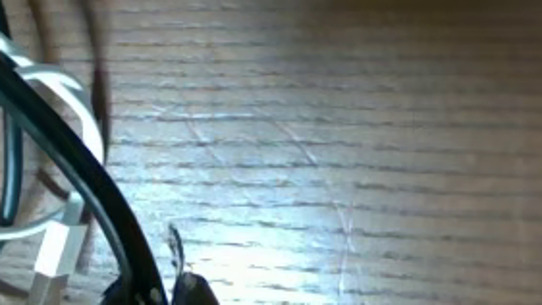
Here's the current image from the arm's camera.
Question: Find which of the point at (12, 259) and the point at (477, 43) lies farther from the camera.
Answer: point at (12, 259)

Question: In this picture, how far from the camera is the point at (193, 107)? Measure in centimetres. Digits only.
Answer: 15.4

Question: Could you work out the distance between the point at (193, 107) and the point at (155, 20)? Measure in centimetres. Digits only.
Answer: 2.3

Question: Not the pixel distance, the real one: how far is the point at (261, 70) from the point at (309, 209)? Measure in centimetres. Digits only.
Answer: 3.6

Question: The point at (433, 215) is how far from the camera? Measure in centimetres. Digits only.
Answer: 15.7

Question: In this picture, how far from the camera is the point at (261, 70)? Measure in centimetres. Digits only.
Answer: 15.0

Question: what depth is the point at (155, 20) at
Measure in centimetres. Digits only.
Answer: 14.9

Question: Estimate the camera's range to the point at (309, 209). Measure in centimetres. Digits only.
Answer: 15.9

